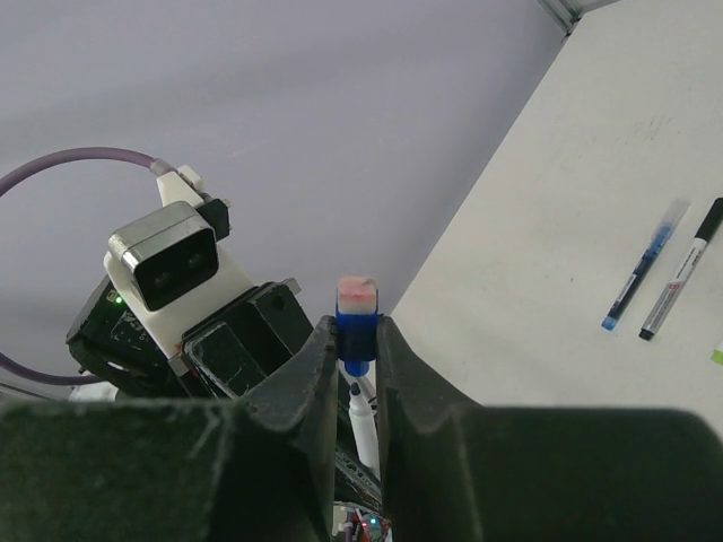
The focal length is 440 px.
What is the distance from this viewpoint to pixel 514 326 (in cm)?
51.6

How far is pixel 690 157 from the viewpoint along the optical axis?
43.5 centimetres

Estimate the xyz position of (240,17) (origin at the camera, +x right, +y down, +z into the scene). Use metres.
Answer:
(-0.179, -0.372, 0.632)

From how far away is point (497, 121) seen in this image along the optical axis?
0.805 metres

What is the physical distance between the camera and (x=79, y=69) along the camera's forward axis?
1.940 feet

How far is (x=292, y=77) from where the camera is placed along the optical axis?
0.677 m

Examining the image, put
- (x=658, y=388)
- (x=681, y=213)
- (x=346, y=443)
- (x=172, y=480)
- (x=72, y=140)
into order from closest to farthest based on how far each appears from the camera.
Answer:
1. (x=172, y=480)
2. (x=346, y=443)
3. (x=658, y=388)
4. (x=681, y=213)
5. (x=72, y=140)

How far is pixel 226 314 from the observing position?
0.727 feet

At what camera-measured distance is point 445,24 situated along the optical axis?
2.383ft

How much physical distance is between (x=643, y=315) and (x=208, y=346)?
37.9 centimetres

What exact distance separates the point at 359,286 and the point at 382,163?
0.655 meters

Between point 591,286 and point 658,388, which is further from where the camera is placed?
point 591,286

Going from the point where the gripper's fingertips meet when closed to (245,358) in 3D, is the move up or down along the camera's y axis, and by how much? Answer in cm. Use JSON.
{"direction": "down", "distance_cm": 2.3}

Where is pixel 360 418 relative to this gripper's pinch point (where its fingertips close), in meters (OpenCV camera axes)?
(0.000, 0.041, 0.029)

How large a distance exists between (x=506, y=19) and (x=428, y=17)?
14.9 centimetres

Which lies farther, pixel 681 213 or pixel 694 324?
pixel 681 213

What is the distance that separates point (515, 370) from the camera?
1.587ft

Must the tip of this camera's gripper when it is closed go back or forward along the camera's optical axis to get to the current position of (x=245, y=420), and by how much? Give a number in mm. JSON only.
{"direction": "back", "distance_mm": 110}

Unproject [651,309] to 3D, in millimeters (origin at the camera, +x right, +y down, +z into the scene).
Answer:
(259, 32, 392)

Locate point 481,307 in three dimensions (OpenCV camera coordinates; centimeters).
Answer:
(15.6, 4.4, 57.9)

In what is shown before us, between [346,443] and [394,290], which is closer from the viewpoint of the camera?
[346,443]

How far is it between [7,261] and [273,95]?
1.516ft

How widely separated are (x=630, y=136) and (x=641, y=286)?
207mm

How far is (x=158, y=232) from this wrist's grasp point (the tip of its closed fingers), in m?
0.109

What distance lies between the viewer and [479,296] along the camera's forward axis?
0.593 m

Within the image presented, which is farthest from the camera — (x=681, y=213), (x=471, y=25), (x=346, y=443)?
(x=471, y=25)

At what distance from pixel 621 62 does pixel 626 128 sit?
131 millimetres
